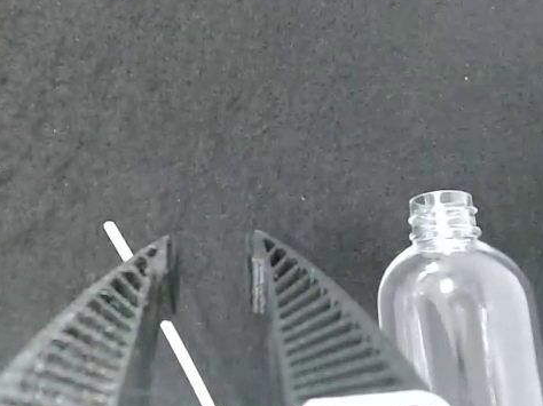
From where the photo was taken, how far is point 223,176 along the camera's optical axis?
18.1 cm

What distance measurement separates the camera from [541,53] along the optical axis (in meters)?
0.208

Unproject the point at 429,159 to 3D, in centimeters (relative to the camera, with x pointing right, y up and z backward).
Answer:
(5.6, 1.6, -19.1)

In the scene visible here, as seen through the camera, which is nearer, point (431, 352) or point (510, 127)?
point (431, 352)

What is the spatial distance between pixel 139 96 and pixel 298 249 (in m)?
0.080

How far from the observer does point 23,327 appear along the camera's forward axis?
160mm

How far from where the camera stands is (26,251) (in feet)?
0.546

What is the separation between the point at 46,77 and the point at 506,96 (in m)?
0.171

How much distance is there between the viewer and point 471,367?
131 mm

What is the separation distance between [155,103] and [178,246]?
0.177 ft

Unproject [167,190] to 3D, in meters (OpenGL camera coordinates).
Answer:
(-0.036, 0.004, -0.177)

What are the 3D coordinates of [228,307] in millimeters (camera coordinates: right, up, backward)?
(-14, -34, -169)

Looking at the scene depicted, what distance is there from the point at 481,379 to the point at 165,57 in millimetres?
145

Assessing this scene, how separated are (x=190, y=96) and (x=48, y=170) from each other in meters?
0.057

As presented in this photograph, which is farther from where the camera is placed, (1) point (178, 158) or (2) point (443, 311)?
(1) point (178, 158)

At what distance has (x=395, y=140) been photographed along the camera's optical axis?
192 millimetres

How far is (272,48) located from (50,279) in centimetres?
11.5

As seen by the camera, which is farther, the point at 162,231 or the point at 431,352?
the point at 162,231

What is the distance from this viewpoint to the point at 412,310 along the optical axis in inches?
5.49

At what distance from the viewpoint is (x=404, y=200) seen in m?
0.185

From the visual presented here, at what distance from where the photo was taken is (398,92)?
0.197m
